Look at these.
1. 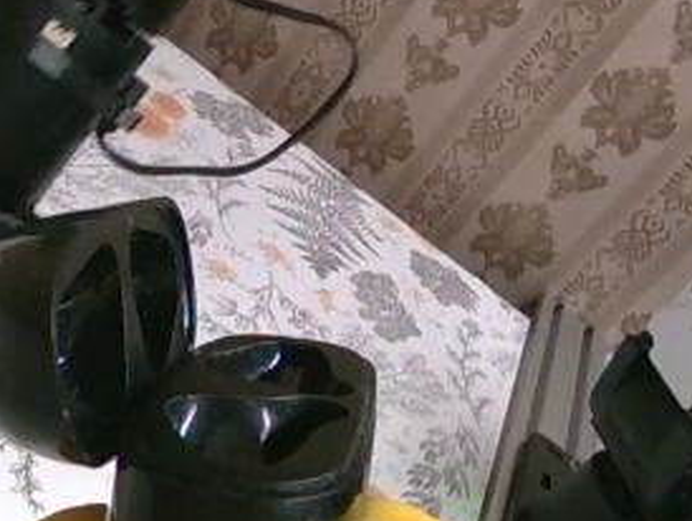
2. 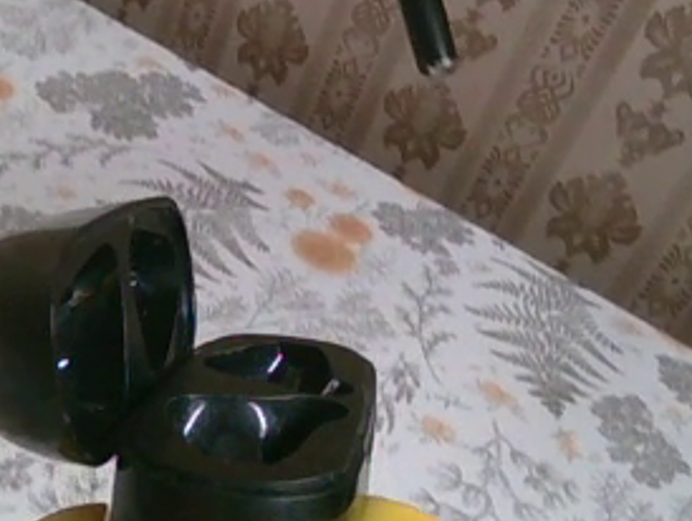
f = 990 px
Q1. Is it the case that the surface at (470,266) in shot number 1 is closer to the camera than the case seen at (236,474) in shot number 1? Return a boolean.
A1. False

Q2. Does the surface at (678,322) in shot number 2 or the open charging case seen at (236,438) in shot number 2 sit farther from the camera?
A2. surface at (678,322) in shot number 2

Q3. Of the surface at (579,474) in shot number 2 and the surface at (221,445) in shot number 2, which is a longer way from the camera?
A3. surface at (579,474) in shot number 2

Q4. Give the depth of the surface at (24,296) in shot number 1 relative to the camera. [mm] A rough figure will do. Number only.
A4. 76

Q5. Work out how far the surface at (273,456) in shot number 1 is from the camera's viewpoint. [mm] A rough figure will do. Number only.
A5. 86

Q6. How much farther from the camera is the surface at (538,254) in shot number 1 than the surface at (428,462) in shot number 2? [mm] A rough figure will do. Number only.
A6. 332

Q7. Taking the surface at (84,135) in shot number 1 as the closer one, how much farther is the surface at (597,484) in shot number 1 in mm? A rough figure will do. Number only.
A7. 272

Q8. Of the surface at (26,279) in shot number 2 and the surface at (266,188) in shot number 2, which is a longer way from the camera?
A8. surface at (266,188) in shot number 2

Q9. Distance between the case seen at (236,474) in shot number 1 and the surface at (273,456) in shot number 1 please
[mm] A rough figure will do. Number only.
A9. 12

